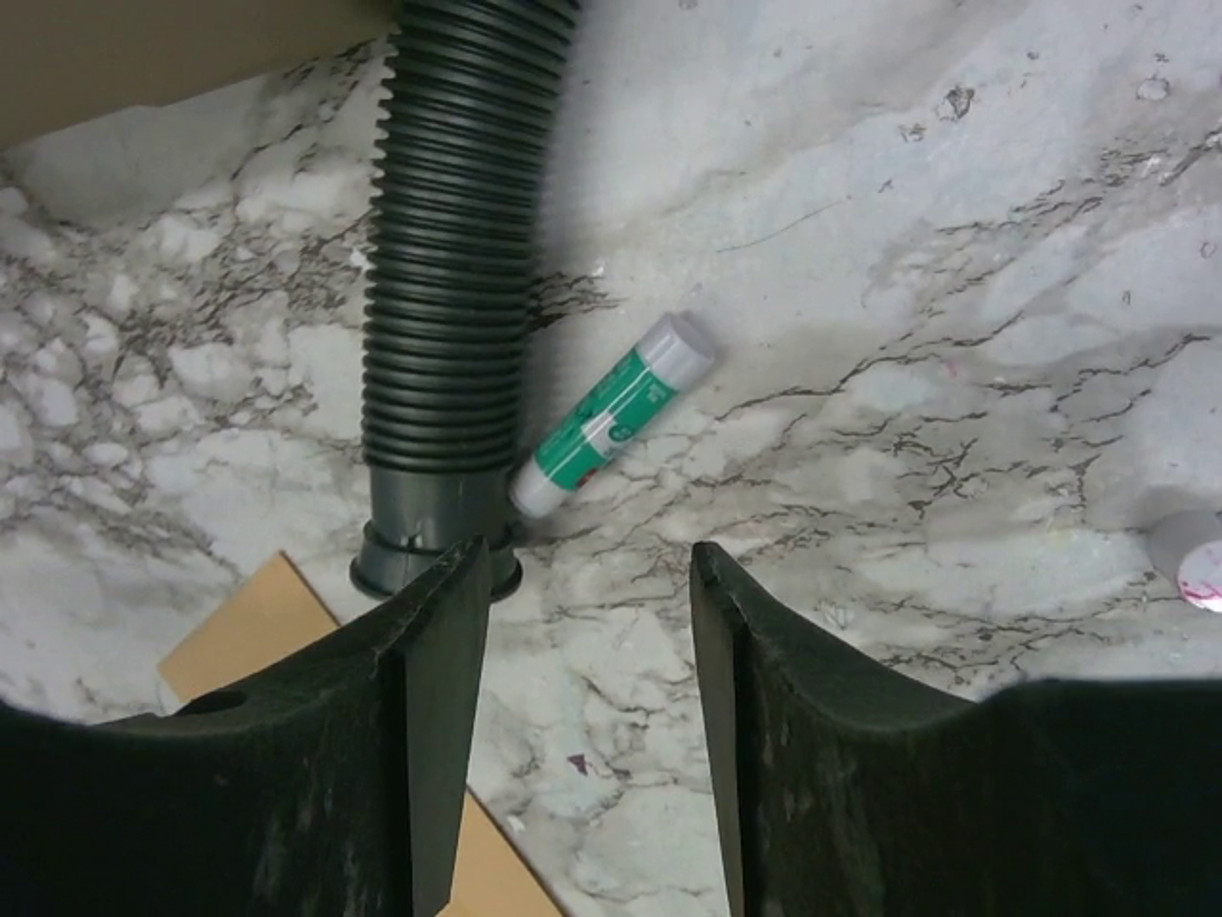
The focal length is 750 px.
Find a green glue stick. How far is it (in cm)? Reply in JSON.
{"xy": [673, 358], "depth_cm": 20.8}
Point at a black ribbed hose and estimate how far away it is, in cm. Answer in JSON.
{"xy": [478, 65], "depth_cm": 18.0}
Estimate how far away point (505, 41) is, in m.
0.180
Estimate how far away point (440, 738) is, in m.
0.108
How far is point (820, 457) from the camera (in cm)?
22.0
